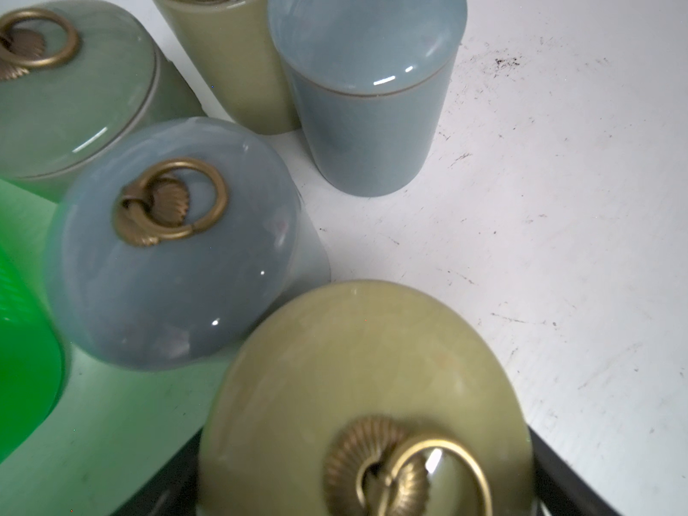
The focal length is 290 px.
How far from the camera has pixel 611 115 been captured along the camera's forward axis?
0.18 meters

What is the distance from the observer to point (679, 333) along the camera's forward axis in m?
0.14

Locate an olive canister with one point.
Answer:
[360,379]

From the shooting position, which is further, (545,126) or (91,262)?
(545,126)

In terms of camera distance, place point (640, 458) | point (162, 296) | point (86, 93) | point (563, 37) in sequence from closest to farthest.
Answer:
point (162, 296) < point (86, 93) < point (640, 458) < point (563, 37)

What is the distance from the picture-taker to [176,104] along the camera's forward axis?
0.13 meters

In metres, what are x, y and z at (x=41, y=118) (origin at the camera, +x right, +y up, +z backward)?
(-0.102, 0.045, -0.105)

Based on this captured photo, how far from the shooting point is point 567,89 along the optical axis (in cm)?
18.9

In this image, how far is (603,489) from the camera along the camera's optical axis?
0.429ft

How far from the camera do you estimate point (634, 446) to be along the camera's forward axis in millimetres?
133

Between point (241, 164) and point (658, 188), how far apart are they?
0.781 ft

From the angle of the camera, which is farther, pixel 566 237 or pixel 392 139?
pixel 566 237

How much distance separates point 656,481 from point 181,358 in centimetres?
21.2

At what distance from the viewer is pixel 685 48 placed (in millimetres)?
188

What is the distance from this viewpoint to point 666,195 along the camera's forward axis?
163 millimetres

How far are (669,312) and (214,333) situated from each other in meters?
0.22

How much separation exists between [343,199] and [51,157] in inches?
5.03

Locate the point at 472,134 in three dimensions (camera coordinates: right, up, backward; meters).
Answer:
(0.087, 0.078, -0.188)
